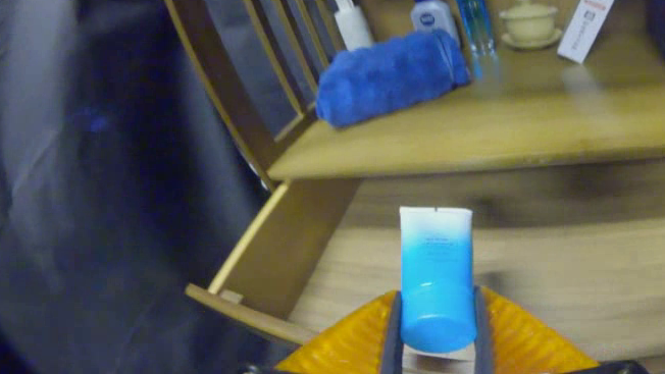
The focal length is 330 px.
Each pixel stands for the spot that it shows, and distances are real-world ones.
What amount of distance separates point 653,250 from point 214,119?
0.798m

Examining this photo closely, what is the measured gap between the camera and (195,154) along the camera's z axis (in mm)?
761

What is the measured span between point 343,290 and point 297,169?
0.146m

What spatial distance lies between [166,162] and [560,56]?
2.523ft

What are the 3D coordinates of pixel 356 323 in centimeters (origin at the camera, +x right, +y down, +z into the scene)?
(0.6, 6.1, 12.2)

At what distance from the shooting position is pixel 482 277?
10.51 inches

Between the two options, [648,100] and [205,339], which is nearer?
[648,100]

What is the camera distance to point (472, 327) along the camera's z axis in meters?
0.114

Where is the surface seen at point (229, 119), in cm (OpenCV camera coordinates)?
(-10.7, -7.4, 32.3)

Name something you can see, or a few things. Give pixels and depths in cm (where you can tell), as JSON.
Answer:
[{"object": "rolled blue towel", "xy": [391, 77], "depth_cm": 32.1}, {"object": "cream lidded cup", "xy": [528, 21], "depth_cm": 31.7}, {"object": "tall clear blue bottle", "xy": [473, 16]}, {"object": "small white-blue bottle", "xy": [430, 10], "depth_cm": 40.8}, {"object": "white pump bottle", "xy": [348, 16], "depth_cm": 44.0}]

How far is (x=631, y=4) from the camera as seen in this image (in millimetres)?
271

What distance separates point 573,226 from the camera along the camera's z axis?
0.253 meters

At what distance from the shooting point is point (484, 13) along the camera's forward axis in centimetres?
36.4

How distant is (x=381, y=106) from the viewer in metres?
0.338

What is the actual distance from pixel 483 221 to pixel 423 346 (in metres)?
0.230

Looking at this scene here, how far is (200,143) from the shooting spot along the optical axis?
0.741m

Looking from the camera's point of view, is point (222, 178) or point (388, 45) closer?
point (388, 45)

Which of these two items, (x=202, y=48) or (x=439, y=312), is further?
(x=202, y=48)
